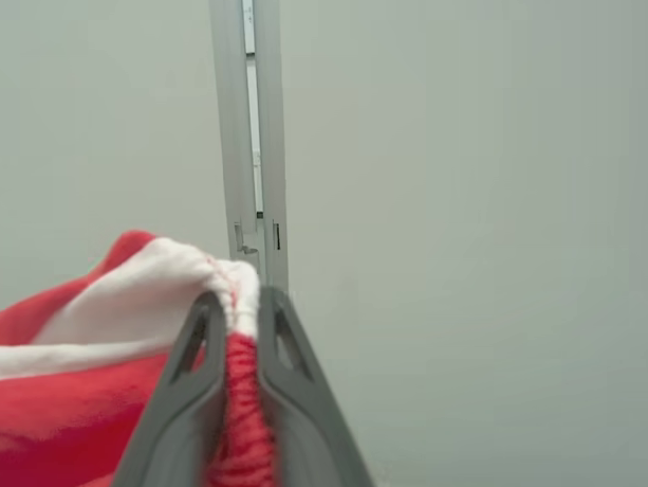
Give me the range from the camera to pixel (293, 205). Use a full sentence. From the viewpoint of this photo, pixel (293, 205) is 659 millimeters away.
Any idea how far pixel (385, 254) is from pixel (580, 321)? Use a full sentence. The direct distance between pixel (385, 254) and pixel (580, 321) works out to 230 millimeters.
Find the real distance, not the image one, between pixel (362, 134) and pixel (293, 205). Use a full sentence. The vector from pixel (362, 134) to pixel (293, 205) has a length of 117 millimeters.
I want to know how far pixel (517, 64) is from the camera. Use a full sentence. In this image, the depth of pixel (517, 64) is roughly 589 millimeters.
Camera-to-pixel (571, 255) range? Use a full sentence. The camera is separated from pixel (571, 255) by 637 millimeters.
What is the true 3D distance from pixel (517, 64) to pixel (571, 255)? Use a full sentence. Going straight from pixel (517, 64) to pixel (571, 255) covers 218 millimeters.
